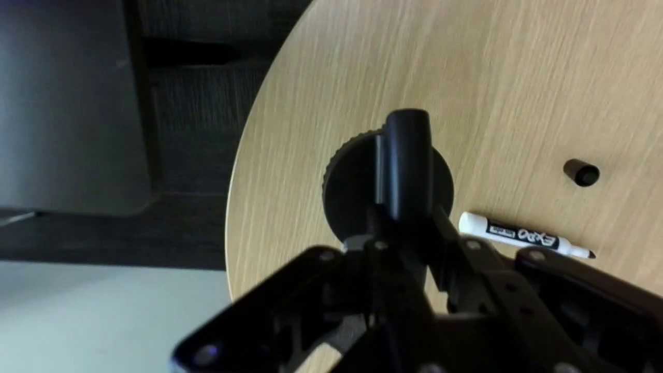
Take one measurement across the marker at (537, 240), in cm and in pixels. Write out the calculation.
True size: about 12.3 cm
Edge pixels: (459, 221), (595, 255)
Apparent size = sqrt((595 - 459)^2 + (255 - 221)^2) = 140 px
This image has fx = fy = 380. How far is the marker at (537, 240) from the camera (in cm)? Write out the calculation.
Depth = focal length * true size / apparent size = 380 * 12.3 / 140 = 33.4 cm
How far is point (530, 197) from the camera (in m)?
0.33
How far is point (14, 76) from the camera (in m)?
0.22
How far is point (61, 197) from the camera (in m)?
0.24
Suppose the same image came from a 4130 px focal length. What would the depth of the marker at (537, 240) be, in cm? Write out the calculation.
Depth = focal length * true size / apparent size = 4130 * 12.3 / 140 = 362.9 cm
